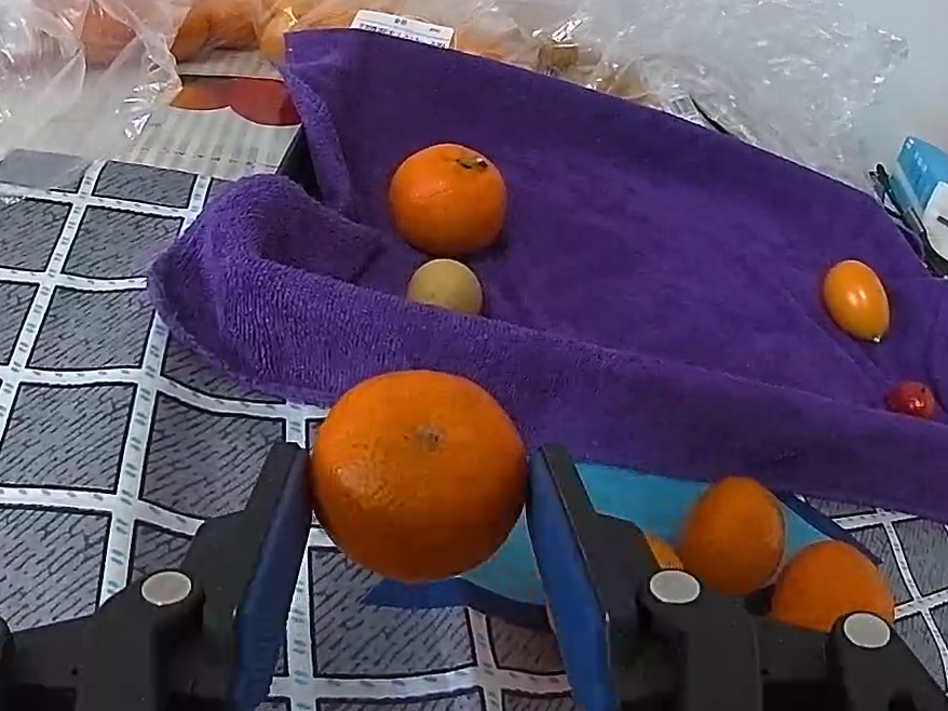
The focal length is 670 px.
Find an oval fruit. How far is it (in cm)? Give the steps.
Pixel: (419, 456)
Endpoints: (310, 475), (525, 475)
Span in the image = 525 - 310 = 215 px
Physical span ≈ 3.7 cm
Depth = focal length * physical span / span in the image = 670 * 3.7 / 215 = 11.5 cm
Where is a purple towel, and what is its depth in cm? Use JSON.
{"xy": [653, 329], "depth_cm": 23.9}
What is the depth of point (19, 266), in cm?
18.9
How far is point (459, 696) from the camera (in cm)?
12.6
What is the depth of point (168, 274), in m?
0.184
